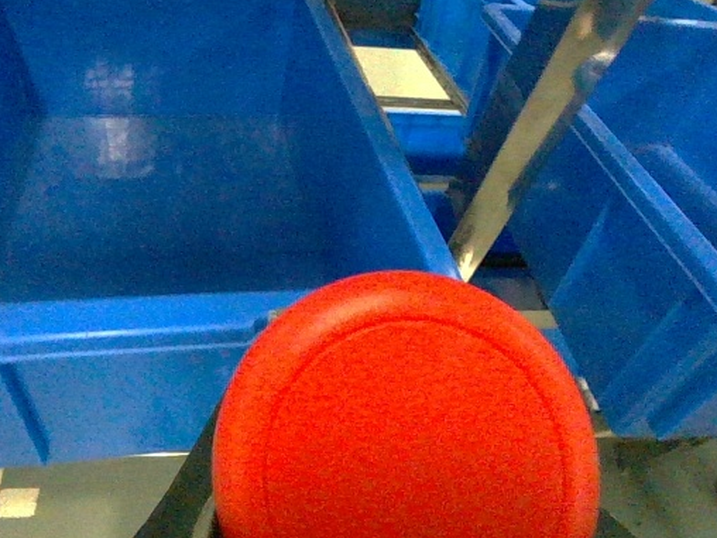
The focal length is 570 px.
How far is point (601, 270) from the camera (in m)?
0.466
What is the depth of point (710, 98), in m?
0.751
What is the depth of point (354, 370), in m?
0.061
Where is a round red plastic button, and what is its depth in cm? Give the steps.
Pixel: (408, 427)
Endpoints: (216, 422), (590, 422)
Size in pixels = 590 - 216 = 374 px
Actual size ≈ 4.2 cm
Depth = focal length · actual size / size in pixels = 570 · 4.2 / 374 = 6.4 cm
